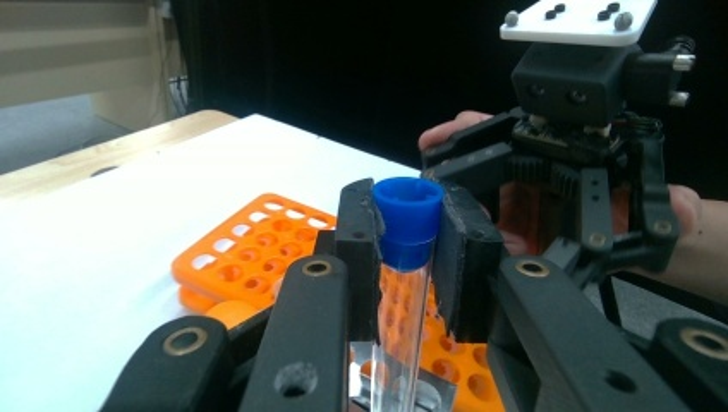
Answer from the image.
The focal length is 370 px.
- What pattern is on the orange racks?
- Rows of round holes
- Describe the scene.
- A black gripper in the foreground holds a clear tube with a blue top. Behind it, orange racks with round holes rest on a white surface. On the right, a person's hands are at another black gripper device with a white plate on top, against a dark backdrop.
- The blue cap at pixel (409, 225) is how far from the camera?
- The depth of the blue cap at pixel (409, 225) is 9.4 centimeters.
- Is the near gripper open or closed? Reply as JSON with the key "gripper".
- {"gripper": "closed"}
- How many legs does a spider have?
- A spider has eight legs.
- How far does the spot at pixel (588, 237) lie from the point of view of this shot?
- In camera coordinates, the spot at pixel (588, 237) has a depth of 13.7 centimeters.
